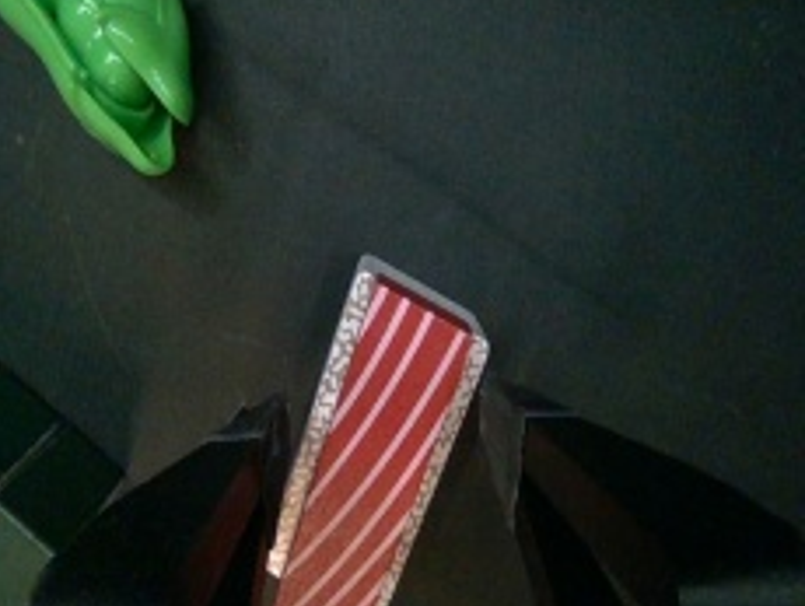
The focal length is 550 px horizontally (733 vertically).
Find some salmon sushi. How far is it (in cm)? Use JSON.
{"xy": [376, 453], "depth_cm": 14.6}
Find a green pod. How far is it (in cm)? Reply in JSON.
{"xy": [85, 5], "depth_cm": 12.4}
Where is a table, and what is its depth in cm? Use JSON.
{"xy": [575, 110], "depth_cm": 15.6}
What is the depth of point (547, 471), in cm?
10.7
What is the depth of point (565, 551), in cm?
11.5
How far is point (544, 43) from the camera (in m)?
0.153
